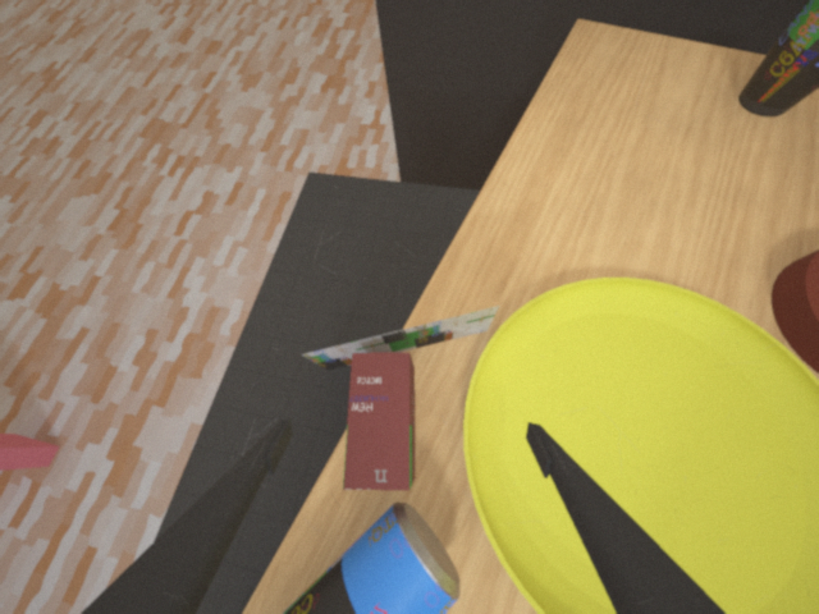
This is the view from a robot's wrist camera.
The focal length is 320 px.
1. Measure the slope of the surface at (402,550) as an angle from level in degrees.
23
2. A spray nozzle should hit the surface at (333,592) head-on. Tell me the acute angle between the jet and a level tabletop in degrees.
46
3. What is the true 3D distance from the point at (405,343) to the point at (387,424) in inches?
2.4
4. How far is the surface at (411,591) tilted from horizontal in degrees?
9
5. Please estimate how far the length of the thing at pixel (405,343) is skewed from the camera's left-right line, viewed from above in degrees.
13
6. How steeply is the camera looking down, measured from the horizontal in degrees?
68
